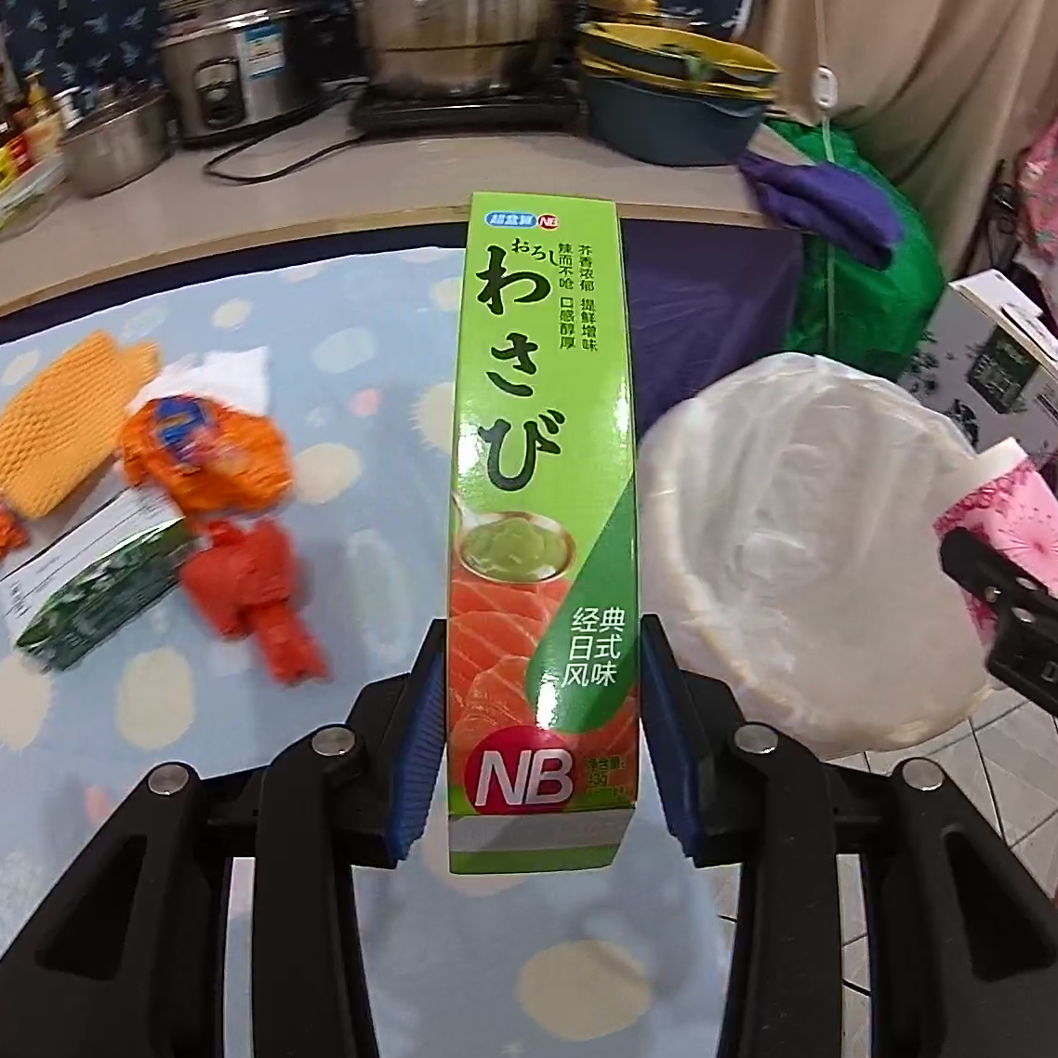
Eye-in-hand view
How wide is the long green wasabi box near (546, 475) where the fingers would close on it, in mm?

About 38 mm.

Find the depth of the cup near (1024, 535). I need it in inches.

About 6.1 in.

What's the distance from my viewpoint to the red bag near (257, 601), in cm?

About 23.7 cm.

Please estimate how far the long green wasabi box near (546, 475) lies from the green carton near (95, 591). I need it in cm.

About 25.3 cm.

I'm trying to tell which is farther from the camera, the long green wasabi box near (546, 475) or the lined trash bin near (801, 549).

The lined trash bin.

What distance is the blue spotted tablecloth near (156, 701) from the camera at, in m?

About 0.223 m.

